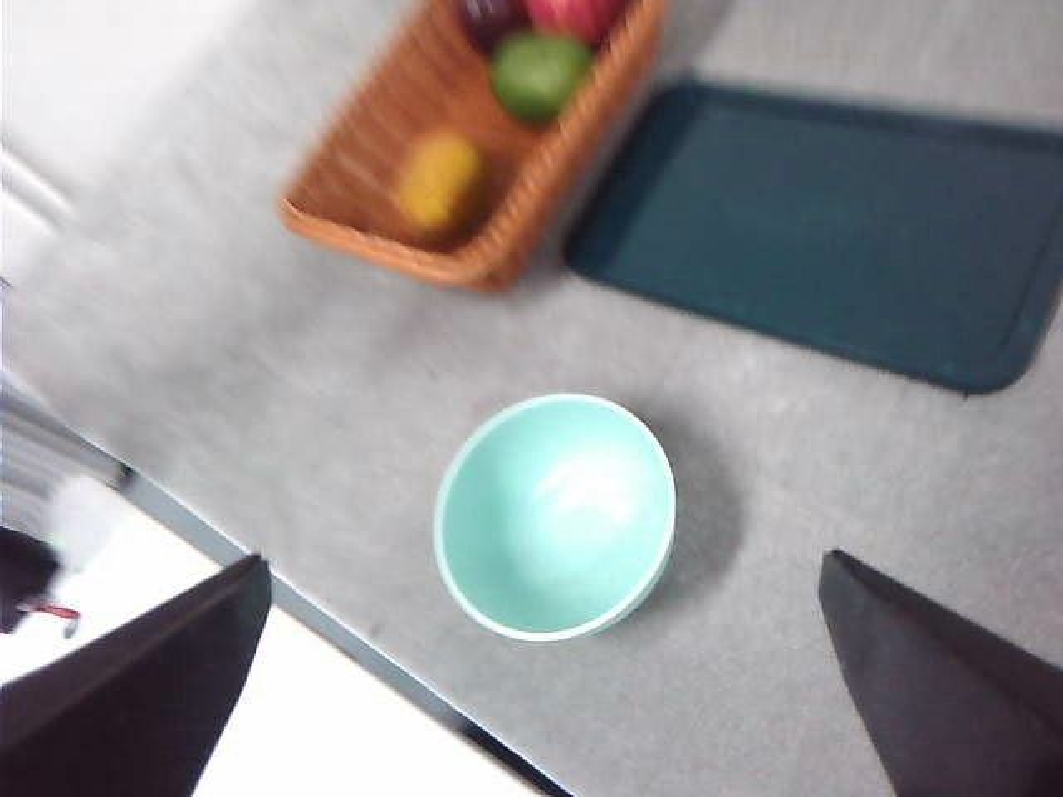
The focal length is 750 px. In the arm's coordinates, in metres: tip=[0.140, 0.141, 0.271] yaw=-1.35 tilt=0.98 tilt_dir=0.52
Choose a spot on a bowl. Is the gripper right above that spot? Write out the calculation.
Bowl: at (557, 517)
Where the gripper would land: (774, 751)
Error right in the image: about -0.096 m
Error up in the image: about 0.116 m
Image right, in the arm's axes = (cos(yaw), sin(yaw)) = (cos(-1.35), sin(-1.35)) = (0.219, -0.976)
Image up, in the arm's axes = (-sin(yaw), cos(yaw)) = (0.976, 0.219)
Move = error right * image right + error up * image up = -0.096 * (0.219, -0.976) + 0.116 * (0.976, 0.219) = (0.092, 0.119) m
New position = tip + move = (0.140, 0.141) + (0.092, 0.119) = (0.232, 0.260) m
Length of the move = sqrt(0.092^2 + 0.119^2) = 0.150 m
Lined up (within 0.02 m)? 0.150 >= 0.02, so no
